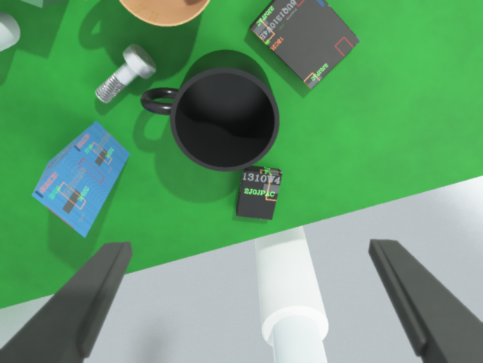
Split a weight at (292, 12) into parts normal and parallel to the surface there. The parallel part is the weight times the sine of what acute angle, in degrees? 0
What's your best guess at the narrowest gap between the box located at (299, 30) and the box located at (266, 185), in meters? 0.093
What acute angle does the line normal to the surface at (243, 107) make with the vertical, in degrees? 0
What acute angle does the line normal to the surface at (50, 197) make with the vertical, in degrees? 90
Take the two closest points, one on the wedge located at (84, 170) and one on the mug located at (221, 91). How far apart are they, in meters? 0.066
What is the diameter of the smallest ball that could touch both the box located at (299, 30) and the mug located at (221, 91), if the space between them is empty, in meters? 0.018
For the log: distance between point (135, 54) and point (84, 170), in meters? 0.107
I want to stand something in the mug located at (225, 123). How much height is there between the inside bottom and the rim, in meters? 0.067
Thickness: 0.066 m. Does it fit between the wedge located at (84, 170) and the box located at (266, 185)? Yep
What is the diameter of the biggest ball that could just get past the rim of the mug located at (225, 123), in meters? 0.080
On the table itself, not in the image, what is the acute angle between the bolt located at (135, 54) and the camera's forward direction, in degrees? 53
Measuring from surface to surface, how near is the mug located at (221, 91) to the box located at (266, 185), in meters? 0.033
